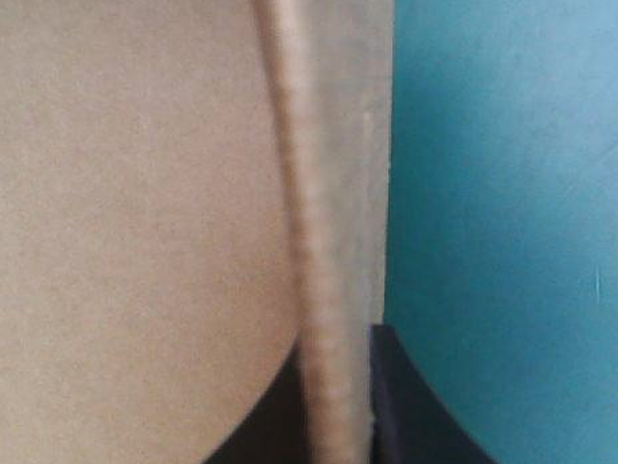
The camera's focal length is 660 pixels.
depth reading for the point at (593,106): 21 centimetres
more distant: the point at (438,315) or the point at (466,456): the point at (438,315)
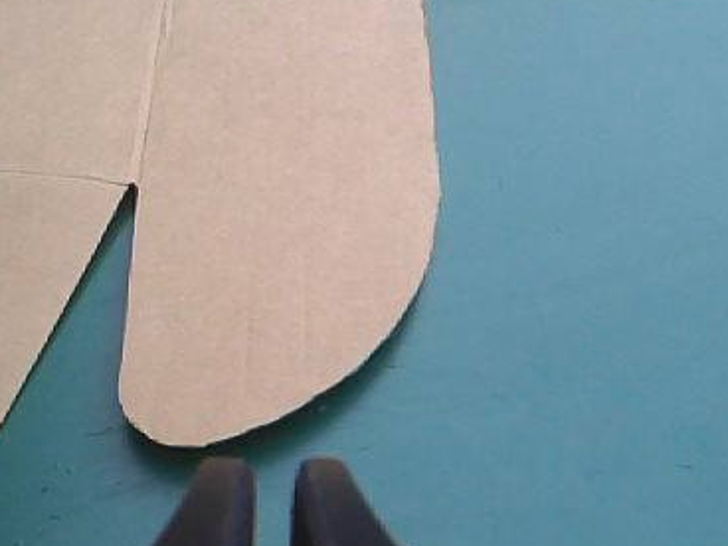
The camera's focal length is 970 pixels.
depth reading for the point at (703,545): 26 centimetres
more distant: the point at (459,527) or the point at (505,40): the point at (505,40)
